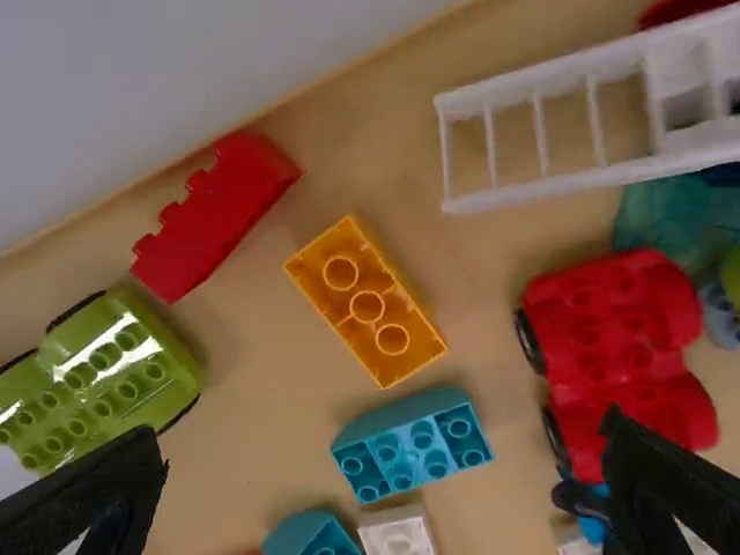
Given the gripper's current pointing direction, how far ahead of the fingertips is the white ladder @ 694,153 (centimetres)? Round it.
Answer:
About 6 cm
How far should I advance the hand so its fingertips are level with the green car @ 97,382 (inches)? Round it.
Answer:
About 3 in
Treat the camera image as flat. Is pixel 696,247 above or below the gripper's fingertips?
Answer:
Above
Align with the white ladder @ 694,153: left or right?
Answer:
Right
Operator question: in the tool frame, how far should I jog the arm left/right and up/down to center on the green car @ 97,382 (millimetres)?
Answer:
118 mm to the left and 46 mm down
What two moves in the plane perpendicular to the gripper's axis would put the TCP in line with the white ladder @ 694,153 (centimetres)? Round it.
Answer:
9 cm to the right and 5 cm up
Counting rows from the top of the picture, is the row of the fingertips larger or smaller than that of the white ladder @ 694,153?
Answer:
Larger
